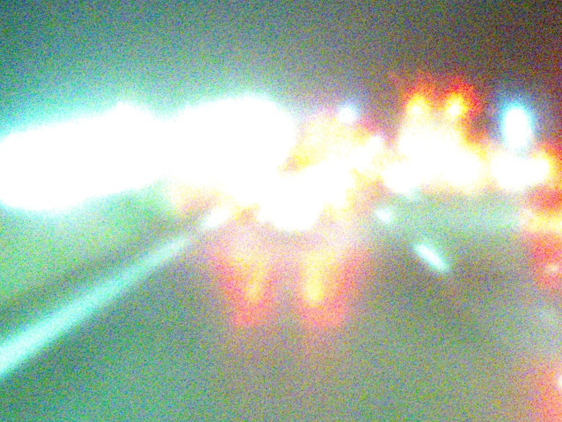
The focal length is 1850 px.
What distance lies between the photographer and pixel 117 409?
1093cm

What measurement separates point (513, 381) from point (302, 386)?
146 centimetres

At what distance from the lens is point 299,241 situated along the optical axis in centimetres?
2857

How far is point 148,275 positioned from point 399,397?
11465 millimetres

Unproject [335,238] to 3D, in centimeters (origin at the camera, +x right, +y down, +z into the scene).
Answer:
(85, 42, 2858)

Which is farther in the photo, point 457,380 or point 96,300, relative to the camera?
point 96,300

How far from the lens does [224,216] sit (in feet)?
93.6

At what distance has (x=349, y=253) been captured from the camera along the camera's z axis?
28.7 metres

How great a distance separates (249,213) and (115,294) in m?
8.80

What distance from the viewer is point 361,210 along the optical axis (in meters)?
28.7

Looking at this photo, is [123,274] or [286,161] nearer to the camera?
[123,274]

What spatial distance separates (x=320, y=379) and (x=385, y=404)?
1.15m

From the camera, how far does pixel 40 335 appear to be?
15.2m

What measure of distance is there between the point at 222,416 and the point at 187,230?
17804mm

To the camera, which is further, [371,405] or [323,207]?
[323,207]

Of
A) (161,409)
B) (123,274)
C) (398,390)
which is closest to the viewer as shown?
(161,409)

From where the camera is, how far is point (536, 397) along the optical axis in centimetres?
1185

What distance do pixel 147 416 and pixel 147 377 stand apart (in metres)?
1.77

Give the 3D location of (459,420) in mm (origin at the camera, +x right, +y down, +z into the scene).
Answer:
(1037, 1205, 10733)

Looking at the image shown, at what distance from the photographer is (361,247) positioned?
28647mm

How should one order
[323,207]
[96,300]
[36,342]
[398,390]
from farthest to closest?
[323,207]
[96,300]
[36,342]
[398,390]

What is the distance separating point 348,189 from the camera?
93.9 feet

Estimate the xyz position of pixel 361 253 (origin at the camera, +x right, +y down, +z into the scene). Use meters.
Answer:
(1.25, 0.66, 28.65)
